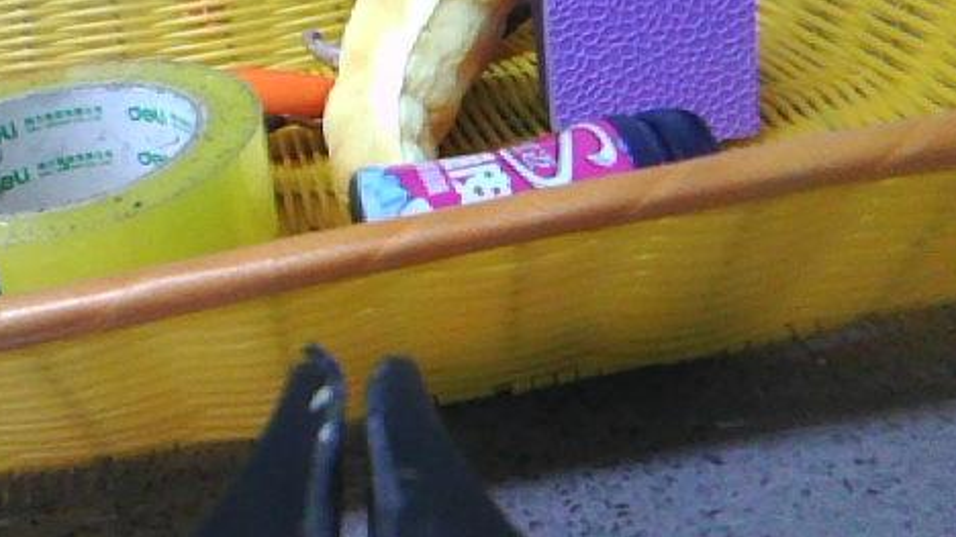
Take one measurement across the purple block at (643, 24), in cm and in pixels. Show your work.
Physical size ≈ 6.2 cm
Endpoints: (540, 26), (757, 22)
Size in pixels = √((757 - 540)² + (26 - 22)²) = 217 px
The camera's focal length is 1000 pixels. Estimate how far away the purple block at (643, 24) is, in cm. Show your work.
Depth = focal length · physical size / size in pixels = 1000 · 6.2 / 217 = 28.6 cm
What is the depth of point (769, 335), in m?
0.221
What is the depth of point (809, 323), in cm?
22.0
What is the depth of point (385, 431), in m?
0.093
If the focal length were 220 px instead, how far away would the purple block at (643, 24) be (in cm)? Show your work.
Depth = focal length · physical size / size in pixels = 220 · 6.2 / 217 = 6.3 cm
